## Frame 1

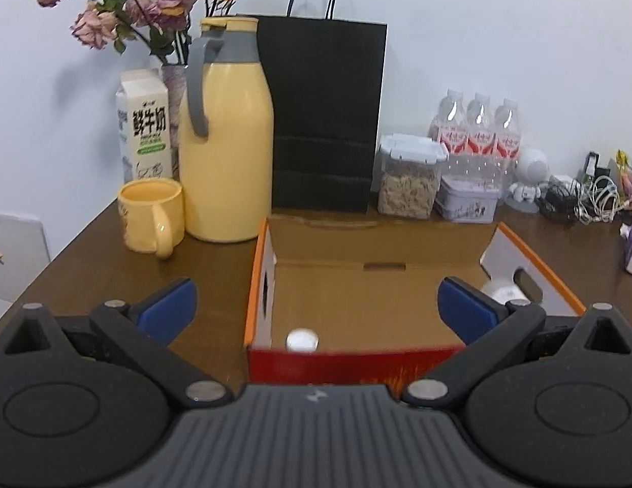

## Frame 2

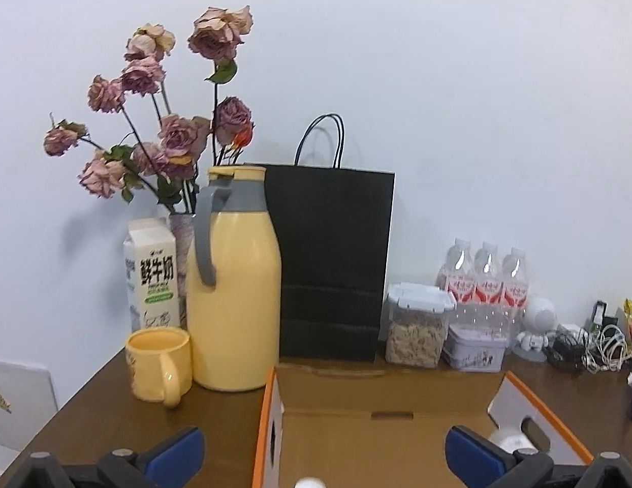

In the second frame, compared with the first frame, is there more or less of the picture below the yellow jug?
less
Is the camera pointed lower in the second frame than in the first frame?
no
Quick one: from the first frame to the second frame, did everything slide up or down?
down
